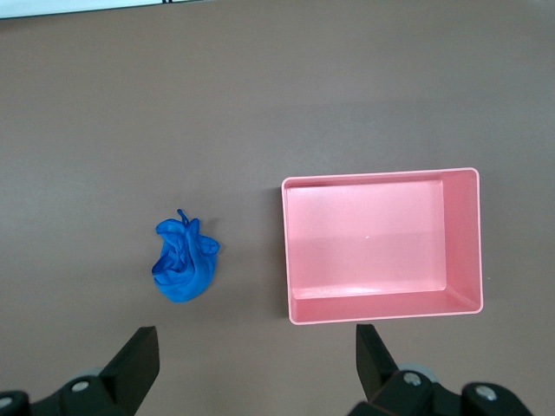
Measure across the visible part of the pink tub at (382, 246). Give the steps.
True size ≈ 33.3 cm
Opposite edges: (286, 251), (480, 241)
Size in the image = √((480 − 286)² + (251 − 241)²) = 194 px
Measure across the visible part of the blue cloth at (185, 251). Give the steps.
True size ≈ 15.4 cm
Opposite edges: (181, 301), (189, 221)
Size in the image = √((189 − 181)² + (301 − 221)²) = 80 px
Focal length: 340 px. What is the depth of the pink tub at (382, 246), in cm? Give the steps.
Depth = focal length × true size ÷ size in the image = 340 × 33.3 ÷ 194 = 58.4 cm
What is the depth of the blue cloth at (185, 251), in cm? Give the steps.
Depth = focal length × true size ÷ size in the image = 340 × 15.4 ÷ 80 = 65.5 cm
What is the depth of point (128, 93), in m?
0.63
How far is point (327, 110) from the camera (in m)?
0.63
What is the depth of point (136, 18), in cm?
62.0
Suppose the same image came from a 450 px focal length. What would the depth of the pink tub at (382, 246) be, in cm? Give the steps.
Depth = focal length × true size ÷ size in the image = 450 × 33.3 ÷ 194 = 77.2 cm
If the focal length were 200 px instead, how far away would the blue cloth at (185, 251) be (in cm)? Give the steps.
Depth = focal length × true size ÷ size in the image = 200 × 15.4 ÷ 80 = 38.5 cm
